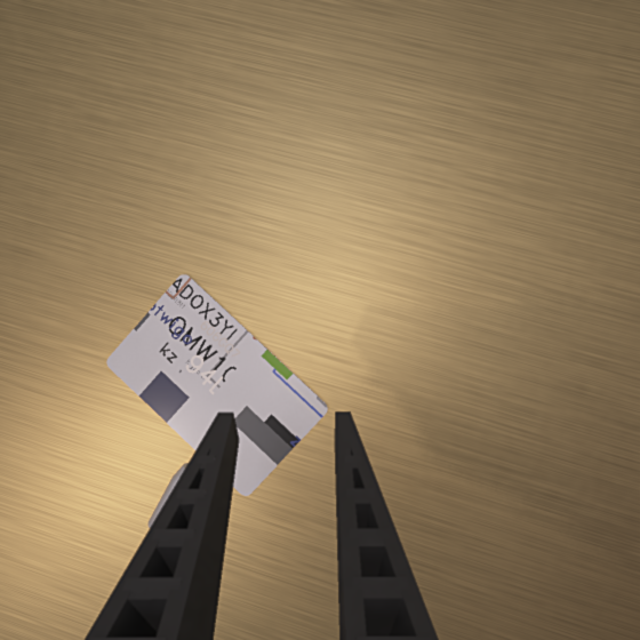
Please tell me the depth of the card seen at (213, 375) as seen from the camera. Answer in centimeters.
17.9 cm.

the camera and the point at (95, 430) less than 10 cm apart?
Nope.

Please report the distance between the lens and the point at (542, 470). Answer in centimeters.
16.9 cm.

